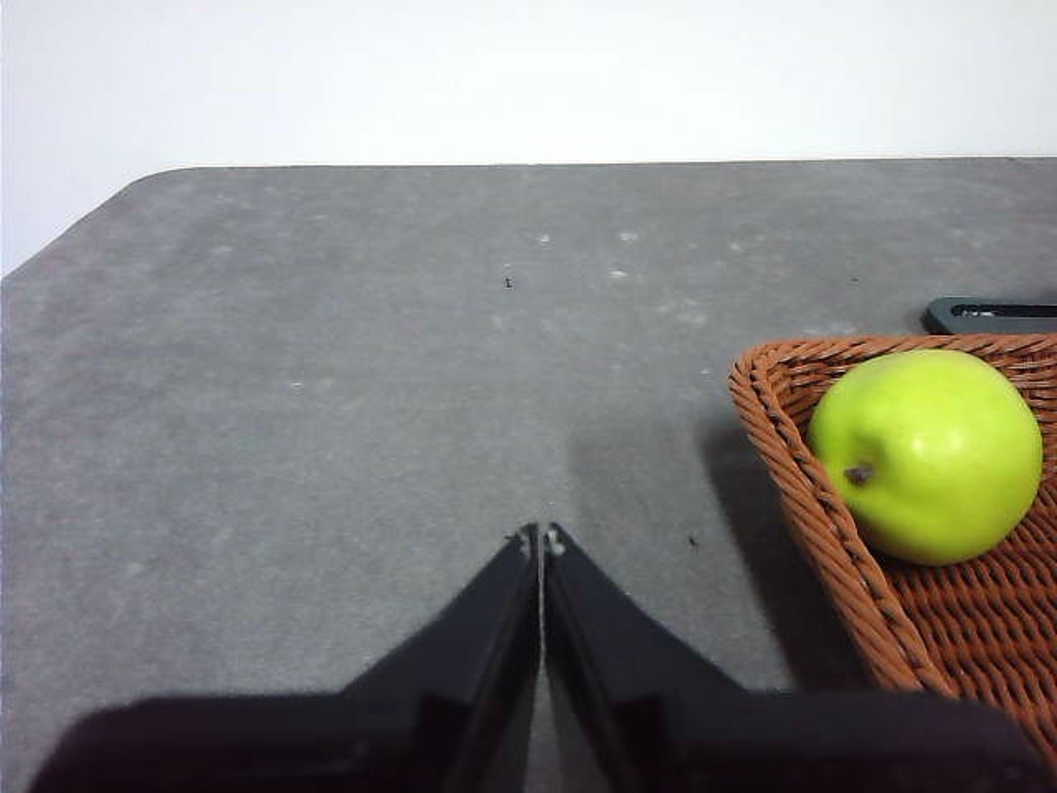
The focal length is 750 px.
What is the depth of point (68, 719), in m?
0.23
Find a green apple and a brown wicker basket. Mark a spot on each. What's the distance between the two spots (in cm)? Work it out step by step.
Green apple: at (930, 453), depth ≈ 23.1 cm
Brown wicker basket: at (826, 512), depth ≈ 22.2 cm
Gap in the image plane ≈ 3.9 cm
Depth gap = 23.1 - 22.2 = 0.9 cm
Total distance = sqrt(gap in the image plane^2 + depth gap^2) = sqrt(3.9^2 + 0.9^2) = 4.0 cm
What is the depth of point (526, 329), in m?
0.45
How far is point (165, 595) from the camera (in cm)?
27.5
